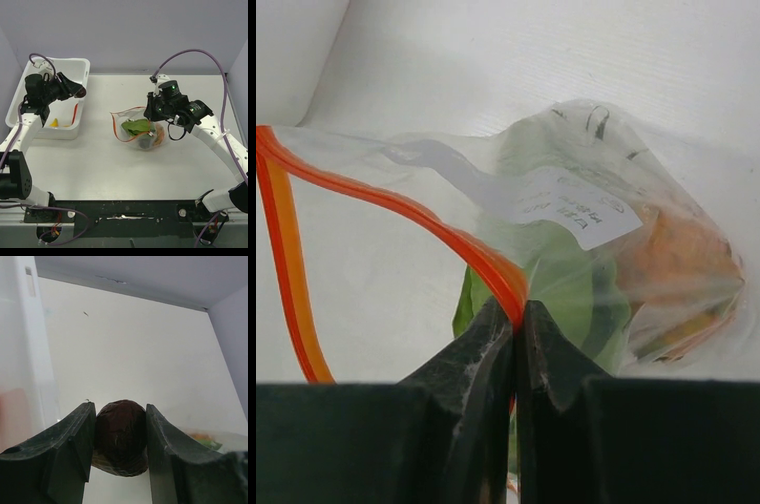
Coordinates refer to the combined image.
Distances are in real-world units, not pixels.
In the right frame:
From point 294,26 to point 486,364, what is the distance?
0.389 m

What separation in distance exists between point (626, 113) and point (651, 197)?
0.073 m

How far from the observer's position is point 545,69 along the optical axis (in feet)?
1.239

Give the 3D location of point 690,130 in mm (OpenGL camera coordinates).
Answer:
(142, 94, -346)

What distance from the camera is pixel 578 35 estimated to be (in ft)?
1.210

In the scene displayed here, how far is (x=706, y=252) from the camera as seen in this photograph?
0.324m

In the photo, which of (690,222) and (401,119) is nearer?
(690,222)

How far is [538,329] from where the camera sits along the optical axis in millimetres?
113

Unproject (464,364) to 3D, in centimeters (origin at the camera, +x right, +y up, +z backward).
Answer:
(-0.9, -2.2, -9.0)

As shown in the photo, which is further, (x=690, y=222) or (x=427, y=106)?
(x=427, y=106)

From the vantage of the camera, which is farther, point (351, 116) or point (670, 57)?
point (351, 116)

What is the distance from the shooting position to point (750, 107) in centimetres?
33.4

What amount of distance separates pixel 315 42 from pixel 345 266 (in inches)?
8.02

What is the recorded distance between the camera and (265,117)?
39.2cm

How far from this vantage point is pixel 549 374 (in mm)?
84

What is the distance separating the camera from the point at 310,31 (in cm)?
39.3

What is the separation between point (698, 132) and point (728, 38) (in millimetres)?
74

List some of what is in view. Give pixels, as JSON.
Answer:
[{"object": "thin red-orange zipper strip", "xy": [385, 199]}]
